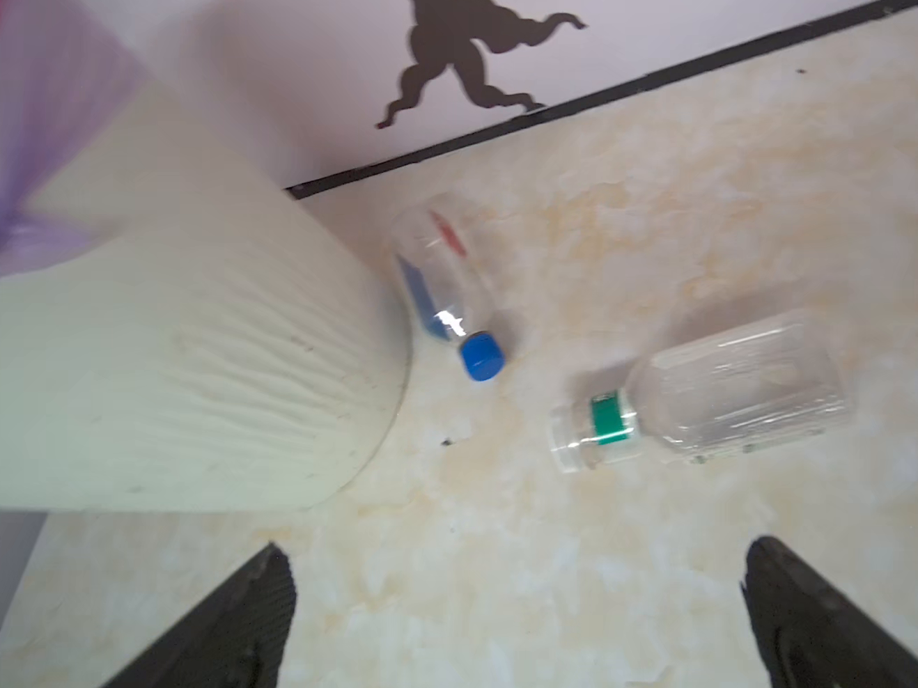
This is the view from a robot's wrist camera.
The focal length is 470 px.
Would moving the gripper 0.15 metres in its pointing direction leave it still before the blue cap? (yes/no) Yes
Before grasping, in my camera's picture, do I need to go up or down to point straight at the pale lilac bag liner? Up
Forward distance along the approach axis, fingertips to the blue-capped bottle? 0.257 metres
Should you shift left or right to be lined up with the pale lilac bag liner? Left
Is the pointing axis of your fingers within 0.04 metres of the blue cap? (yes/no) No
